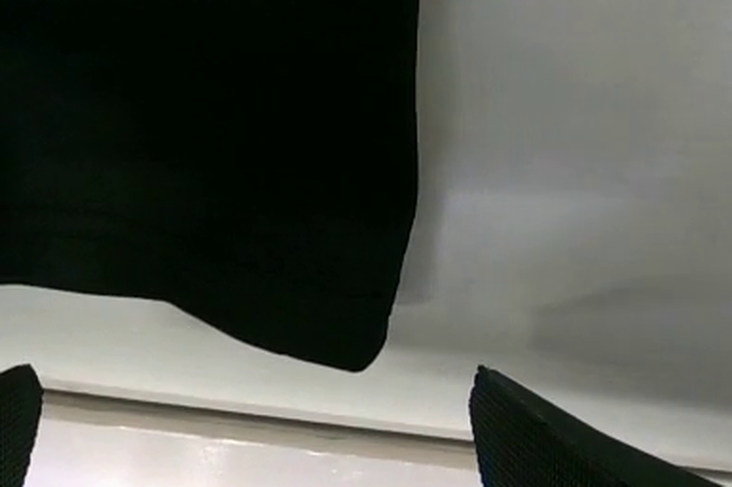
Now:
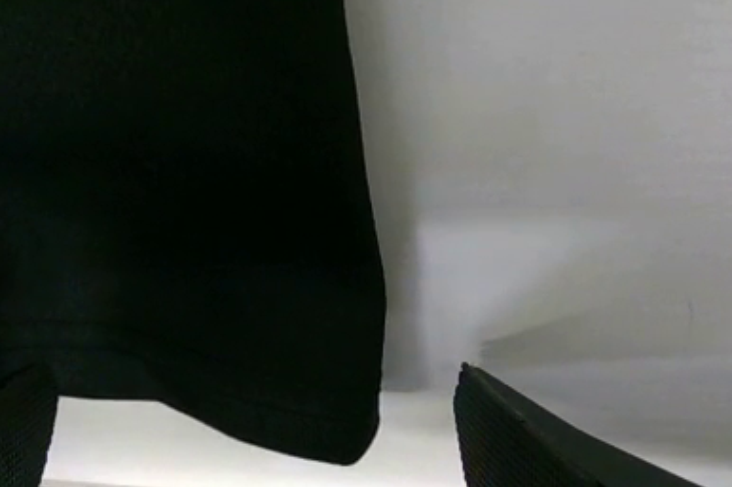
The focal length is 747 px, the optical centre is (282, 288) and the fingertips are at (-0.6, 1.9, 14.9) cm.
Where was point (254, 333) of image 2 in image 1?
[270, 236]
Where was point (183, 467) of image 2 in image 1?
[170, 370]
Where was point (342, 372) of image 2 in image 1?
[362, 280]
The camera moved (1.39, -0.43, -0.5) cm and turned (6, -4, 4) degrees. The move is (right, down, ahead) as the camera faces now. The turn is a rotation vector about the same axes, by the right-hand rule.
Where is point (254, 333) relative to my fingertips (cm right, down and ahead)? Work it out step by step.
In image 1: (270, 236)
Lens distortion: small
Without the rotation = (270, 236) rotated by (-6, 4, -4) degrees = (321, 313)
Shift in x = 321 - 254 = 67 px
Pixels from centre = 321 - 282 = 39 px
Depth = (focal length * move right - pixels from centre * move ahead) / shift = (747 * 1.39 - 39 * (-0.5)) / 67 = (1038.33 - (-19.5)) / 67 = 1057.83 / 67 = 15.8 cm
Right of the camera = (x - centre x) * depth / focal length = (254 - 282) * 15.8 / 747 = -0.6 cm
Down from the camera = (y - centre y) * depth / focal length = (333 - 288) * 15.8 / 747 = 1.0 cm
From the fingertips = (right, down, depth) - fingertips = (-0.6, 1.0, 15.8) - (-0.6, 1.9, 14.9) = (0.0, -0.9, 0.9) cm
If I closed now, would that point be between the fingertips? maybe
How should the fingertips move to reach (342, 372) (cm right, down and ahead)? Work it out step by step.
In image 1: (362, 280)
Lens distortion: small
Without the rotation = (362, 280) rotated by (-6, 4, -4) degrees = (418, 351)
Shift in x = 418 - 342 = 76 px
Pixels from centre = 418 - 282 = 136 px
Depth = (focal length * move right - pixels from centre * move ahead) / shift = (747 * 1.39 - 136 * (-0.5)) / 76 = (1038.33 - (-68)) / 76 = 1106.33 / 76 = 14.6 cm
Right of the camera = (x - centre x) * depth / focal length = (342 - 282) * 14.6 / 747 = 1.2 cm
Down from the camera = (y - centre y) * depth / focal length = (372 - 288) * 14.6 / 747 = 1.6 cm
From the fingertips = (right, down, depth) - fingertips = (1.2, 1.6, 14.6) - (-0.6, 1.9, 14.9) = (1.8, -0.3, -0.3) cm
If I closed now, would that point be between the fingertips? yes
